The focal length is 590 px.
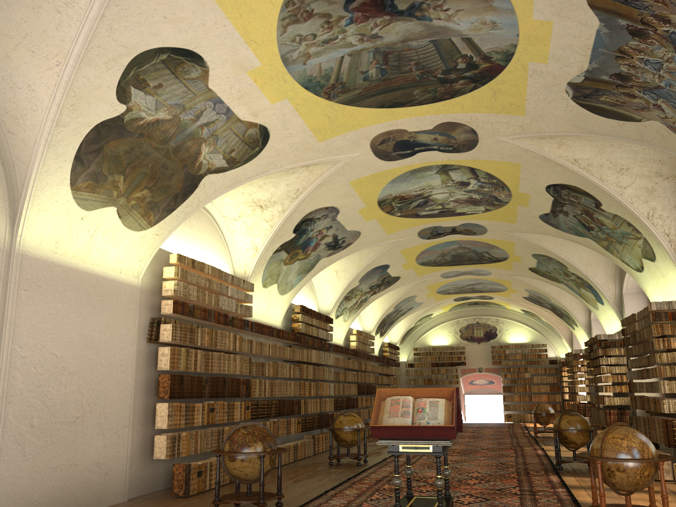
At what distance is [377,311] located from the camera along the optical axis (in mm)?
30429

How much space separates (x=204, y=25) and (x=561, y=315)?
27.1m

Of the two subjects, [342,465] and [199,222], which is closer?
[199,222]

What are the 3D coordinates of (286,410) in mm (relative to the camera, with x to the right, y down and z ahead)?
(-1533, 4368, 17541)

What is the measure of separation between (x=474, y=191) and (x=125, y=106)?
10329mm

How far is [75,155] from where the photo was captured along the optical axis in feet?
29.6

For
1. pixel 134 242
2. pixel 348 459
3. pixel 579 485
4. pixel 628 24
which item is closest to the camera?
pixel 628 24

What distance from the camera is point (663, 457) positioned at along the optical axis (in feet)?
26.5

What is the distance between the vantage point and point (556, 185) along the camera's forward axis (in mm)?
14481

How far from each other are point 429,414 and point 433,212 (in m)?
10.7

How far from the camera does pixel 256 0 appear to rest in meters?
8.24

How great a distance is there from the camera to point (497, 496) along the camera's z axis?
10.8 meters

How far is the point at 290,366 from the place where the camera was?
18.2 meters

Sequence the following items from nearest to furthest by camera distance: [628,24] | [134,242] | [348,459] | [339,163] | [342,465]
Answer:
1. [628,24]
2. [134,242]
3. [339,163]
4. [342,465]
5. [348,459]

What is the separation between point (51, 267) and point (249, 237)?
22.0 ft

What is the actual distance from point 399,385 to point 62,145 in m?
33.4

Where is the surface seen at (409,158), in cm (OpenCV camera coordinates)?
(175, -260, 1429)

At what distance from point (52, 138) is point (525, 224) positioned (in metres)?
14.4

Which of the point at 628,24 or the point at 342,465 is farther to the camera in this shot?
the point at 342,465

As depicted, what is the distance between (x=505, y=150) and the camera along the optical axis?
13374 millimetres

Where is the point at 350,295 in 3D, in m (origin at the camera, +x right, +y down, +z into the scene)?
(0.53, 1.25, 24.24)

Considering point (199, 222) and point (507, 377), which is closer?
point (199, 222)

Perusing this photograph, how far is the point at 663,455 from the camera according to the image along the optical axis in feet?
27.3
